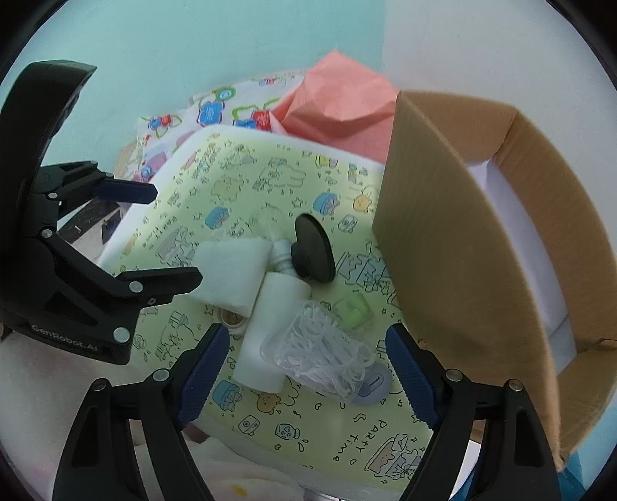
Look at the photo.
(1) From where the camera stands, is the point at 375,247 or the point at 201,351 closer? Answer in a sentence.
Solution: Of the point at 375,247 and the point at 201,351, the one in front from the camera's view is the point at 201,351.
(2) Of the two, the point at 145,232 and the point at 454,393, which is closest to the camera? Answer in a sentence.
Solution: Checking the point at 145,232 against the point at 454,393, the one with less depth is the point at 454,393.
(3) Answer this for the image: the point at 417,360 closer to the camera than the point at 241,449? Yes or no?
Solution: yes
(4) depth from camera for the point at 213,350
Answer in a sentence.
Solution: The point at 213,350 appears at a camera distance of 9 cm.
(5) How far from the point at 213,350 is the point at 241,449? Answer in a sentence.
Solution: In the real scene, the point at 241,449 and the point at 213,350 are separated by 13 cm, point to point.
